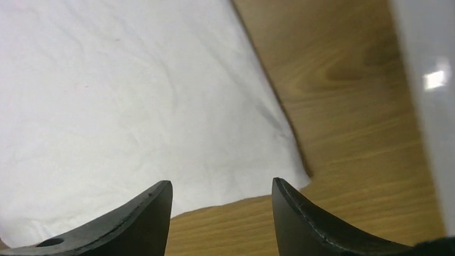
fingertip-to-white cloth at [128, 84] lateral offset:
8 centimeters to the left
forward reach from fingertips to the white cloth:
13 centimeters
